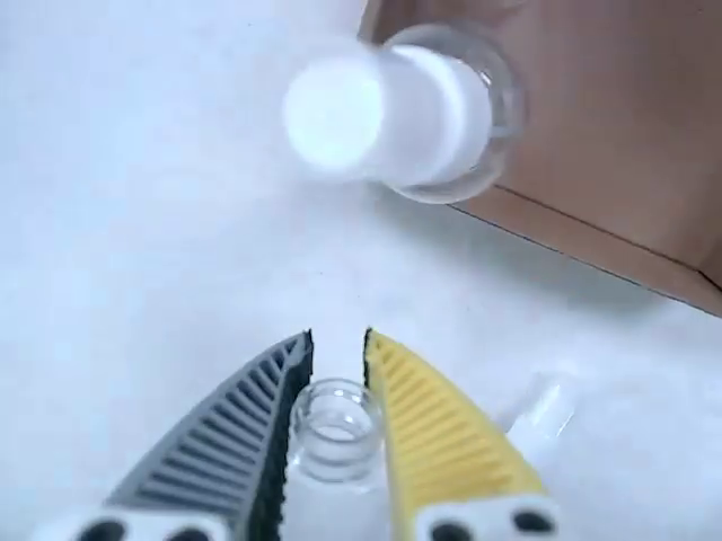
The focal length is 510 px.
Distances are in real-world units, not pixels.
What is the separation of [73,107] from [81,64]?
0.067 feet

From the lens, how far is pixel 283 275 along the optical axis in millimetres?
246

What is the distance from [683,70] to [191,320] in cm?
24.2

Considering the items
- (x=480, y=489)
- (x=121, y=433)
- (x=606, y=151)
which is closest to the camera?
(x=480, y=489)

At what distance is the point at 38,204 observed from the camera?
0.868 feet

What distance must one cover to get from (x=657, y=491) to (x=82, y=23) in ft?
1.119

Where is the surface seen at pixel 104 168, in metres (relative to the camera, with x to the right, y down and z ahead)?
(-0.126, -0.051, 0.249)

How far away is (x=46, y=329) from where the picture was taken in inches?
11.46

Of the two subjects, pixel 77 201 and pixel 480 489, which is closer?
pixel 480 489

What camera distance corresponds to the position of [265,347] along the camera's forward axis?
26.1 centimetres

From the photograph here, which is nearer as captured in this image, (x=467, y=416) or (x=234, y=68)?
(x=467, y=416)

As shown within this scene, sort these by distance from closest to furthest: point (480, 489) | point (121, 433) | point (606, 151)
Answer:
point (480, 489) < point (606, 151) < point (121, 433)

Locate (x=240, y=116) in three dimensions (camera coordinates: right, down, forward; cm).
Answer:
(-5.4, -6.9, 22.4)

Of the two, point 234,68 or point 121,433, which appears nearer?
point 234,68

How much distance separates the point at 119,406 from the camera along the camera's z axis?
0.297 metres

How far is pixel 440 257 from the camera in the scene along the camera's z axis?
226 mm

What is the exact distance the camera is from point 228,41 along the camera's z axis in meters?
0.215

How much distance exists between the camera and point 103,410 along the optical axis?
301 mm

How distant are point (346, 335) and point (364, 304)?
1.9 centimetres

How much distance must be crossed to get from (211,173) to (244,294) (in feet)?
0.200

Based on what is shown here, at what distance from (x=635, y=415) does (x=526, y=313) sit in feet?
0.226

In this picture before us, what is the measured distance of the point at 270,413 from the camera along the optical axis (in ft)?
0.334

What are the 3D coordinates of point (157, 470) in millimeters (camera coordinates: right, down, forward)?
(-34, 33, 85)
